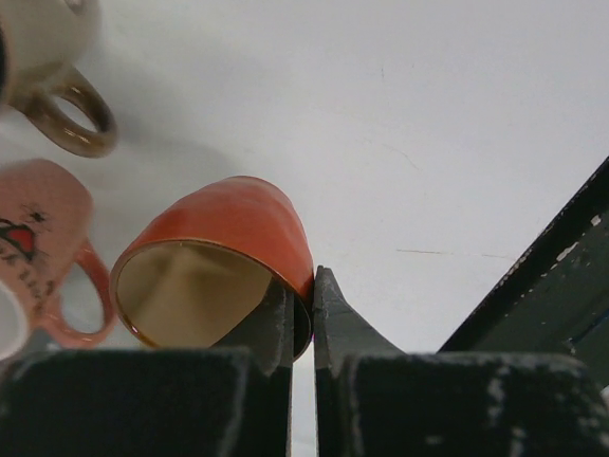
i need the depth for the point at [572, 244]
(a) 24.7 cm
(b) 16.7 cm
(a) 24.7 cm
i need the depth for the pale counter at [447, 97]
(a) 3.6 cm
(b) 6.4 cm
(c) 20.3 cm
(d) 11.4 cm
(c) 20.3 cm
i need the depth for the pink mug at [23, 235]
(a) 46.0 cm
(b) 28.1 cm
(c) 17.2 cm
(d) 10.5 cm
(c) 17.2 cm
